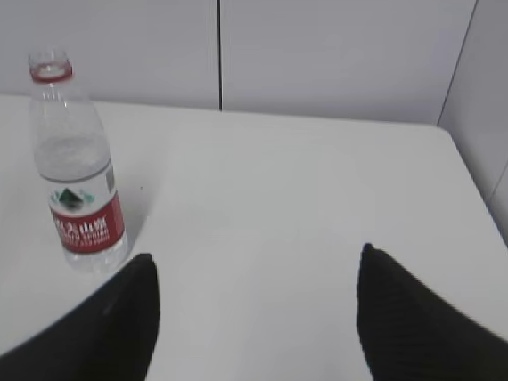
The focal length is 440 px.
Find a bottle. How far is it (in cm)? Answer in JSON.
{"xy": [71, 153], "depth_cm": 36.7}
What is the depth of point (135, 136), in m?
0.66
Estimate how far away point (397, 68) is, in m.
0.70
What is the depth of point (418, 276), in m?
0.47
